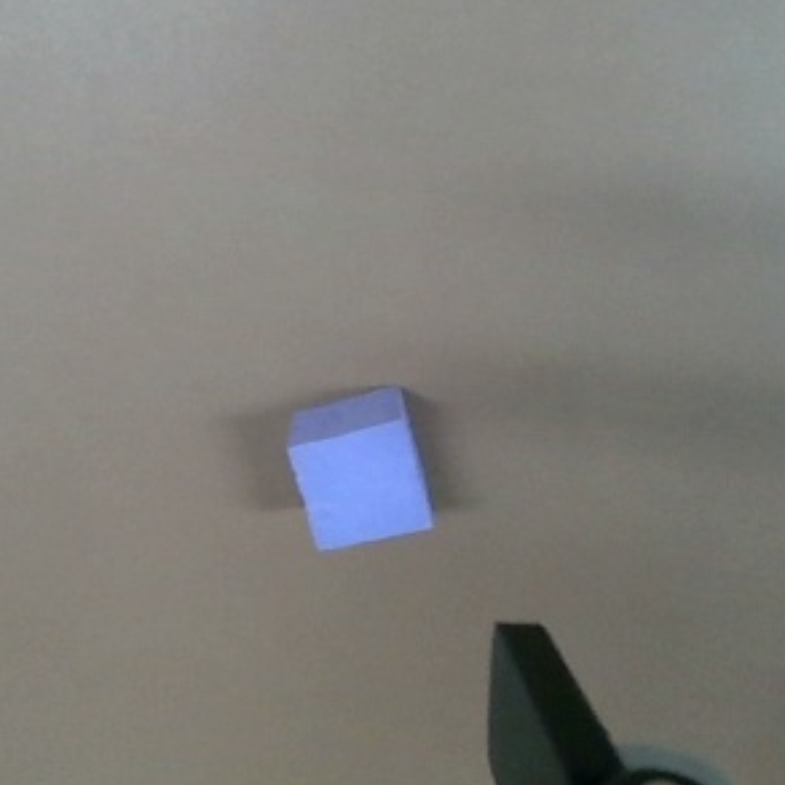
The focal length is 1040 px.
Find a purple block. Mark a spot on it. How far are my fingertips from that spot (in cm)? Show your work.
Where the fingertips would meet: pixel (187, 677), depth ≈ 16.4 cm
Purple block: pixel (354, 446), depth ≈ 51.6 cm
Ahead = object depth − fingertip depth = 51.6 − 16.4 = 35.2 cm
Right of the fingertips ≈ 6.1 cm
Down from the fingertips ≈ 1.8 cm
Distance = √(ahead² + right² + down²) = √(35.2² + 6.1² + 1.8²) = 35.8 cm
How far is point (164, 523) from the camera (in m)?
0.597
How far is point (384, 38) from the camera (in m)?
0.533
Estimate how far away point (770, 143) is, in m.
0.527
